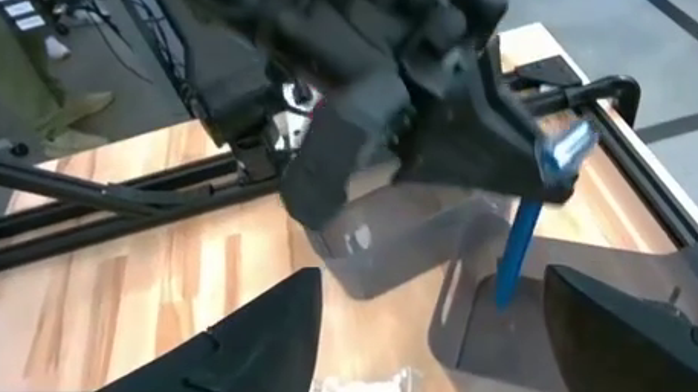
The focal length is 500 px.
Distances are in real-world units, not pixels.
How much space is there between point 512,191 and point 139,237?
1.620 ft

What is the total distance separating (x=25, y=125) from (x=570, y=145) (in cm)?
274.2

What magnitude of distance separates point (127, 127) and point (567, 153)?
2316 millimetres

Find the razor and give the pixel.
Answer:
(523,235)

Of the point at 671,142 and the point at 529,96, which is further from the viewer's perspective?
the point at 671,142

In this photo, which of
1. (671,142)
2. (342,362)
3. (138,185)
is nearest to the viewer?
(342,362)

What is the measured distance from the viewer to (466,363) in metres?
0.40

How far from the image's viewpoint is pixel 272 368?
76mm

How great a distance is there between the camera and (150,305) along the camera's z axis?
52.4 cm

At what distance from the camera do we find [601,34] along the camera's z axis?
2.00 meters

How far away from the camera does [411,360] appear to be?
415mm

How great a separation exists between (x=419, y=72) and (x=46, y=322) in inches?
20.54

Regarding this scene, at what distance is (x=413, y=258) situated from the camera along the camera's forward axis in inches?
17.29

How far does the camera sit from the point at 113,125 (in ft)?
7.51

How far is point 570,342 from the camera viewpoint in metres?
0.09

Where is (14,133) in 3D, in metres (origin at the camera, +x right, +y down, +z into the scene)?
(-1.527, -0.285, 2.423)

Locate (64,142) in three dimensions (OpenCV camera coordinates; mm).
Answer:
(-1222, -230, 2267)

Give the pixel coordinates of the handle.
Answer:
[510, 276]

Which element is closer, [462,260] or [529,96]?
[462,260]
